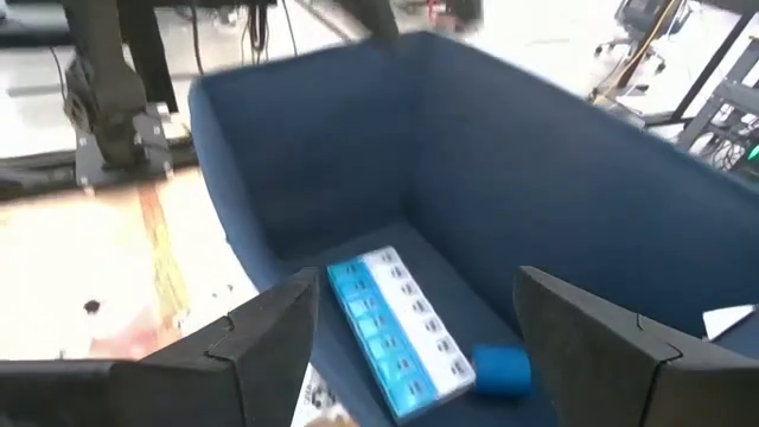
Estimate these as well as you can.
**Question:** Are my finger tips less than 13 cm off from the organizer at (395, 336)? Write 1 for yes and 0 for no.
**Answer:** 0

